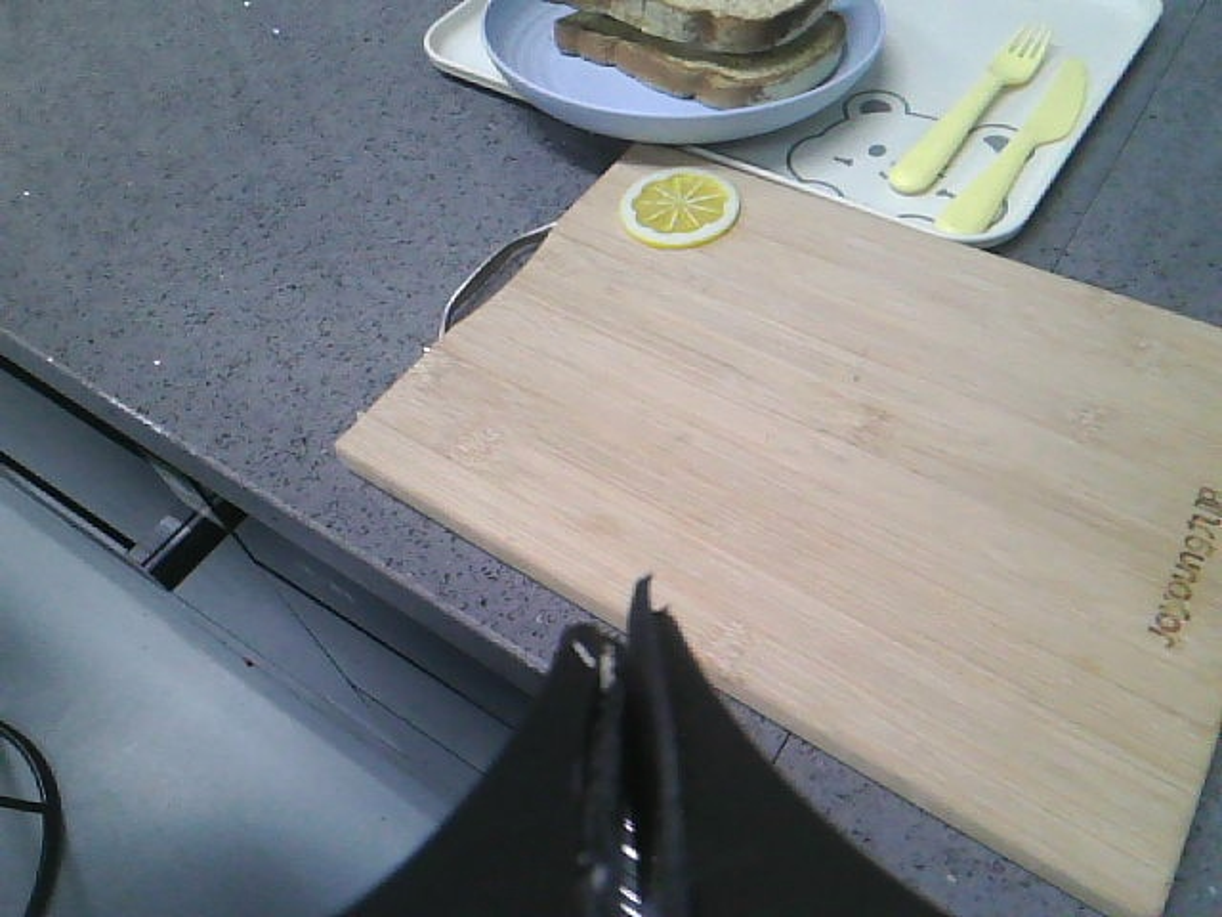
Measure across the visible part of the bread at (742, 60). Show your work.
Physical size ≈ 13.8 cm
Endpoints: (588, 59), (837, 61)
Apparent size = √((837 - 588)² + (61 - 59)²) = 249 px
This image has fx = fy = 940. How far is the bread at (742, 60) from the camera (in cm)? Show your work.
Depth = focal length · physical size / apparent size = 940 · 13.8 / 249 = 52.1 cm
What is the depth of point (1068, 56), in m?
0.533
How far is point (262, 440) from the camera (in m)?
0.423
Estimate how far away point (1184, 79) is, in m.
0.521
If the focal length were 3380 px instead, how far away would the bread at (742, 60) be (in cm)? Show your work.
Depth = focal length · physical size / apparent size = 3380 · 13.8 / 249 = 187.3 cm
